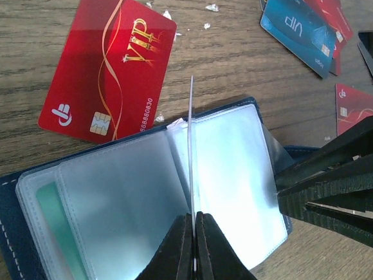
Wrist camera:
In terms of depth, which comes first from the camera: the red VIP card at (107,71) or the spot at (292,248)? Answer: the red VIP card at (107,71)
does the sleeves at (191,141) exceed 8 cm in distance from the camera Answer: yep
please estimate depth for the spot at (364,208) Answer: 16.5 cm
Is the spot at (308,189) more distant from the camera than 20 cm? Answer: nope
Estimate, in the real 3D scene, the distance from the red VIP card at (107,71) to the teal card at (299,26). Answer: 17.4 cm
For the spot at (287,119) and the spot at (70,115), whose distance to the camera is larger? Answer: the spot at (287,119)
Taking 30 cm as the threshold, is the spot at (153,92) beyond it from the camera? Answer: nope
